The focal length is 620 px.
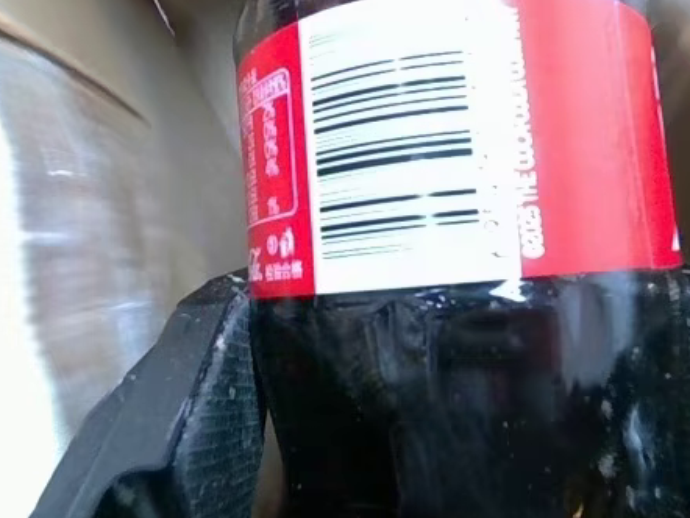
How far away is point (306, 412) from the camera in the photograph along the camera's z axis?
0.253ft

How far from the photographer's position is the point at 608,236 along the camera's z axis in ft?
0.22

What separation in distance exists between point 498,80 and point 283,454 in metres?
0.05

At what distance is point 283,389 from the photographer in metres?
0.08

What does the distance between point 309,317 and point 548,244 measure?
2.9 cm

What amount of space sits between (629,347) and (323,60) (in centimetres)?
4.9

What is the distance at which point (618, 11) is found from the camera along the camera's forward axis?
0.239 feet

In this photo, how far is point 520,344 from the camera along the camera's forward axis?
0.214 ft

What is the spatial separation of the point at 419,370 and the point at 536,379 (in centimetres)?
1.3

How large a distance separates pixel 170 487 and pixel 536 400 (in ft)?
0.13

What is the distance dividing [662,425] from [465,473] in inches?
1.04

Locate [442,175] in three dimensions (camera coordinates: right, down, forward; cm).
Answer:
(1.0, -0.9, 6.6)

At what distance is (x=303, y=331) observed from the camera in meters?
0.07

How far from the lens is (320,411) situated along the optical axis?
76 millimetres

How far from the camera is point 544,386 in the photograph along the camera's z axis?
66 millimetres

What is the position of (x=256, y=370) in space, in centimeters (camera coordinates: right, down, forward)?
(-1.2, 1.5, 8.5)

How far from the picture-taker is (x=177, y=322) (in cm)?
8.1

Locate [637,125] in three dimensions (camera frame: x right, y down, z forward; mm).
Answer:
(36, -16, 72)
